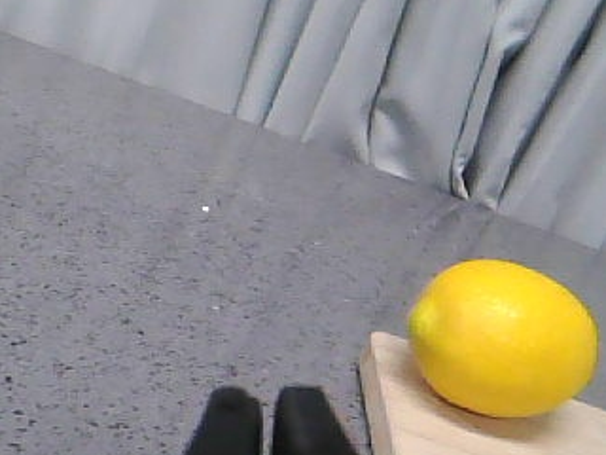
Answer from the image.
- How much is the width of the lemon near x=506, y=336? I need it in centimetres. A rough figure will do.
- Best guess: 8 centimetres.
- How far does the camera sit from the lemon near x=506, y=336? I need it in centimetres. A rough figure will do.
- It's roughly 36 centimetres from the lens.
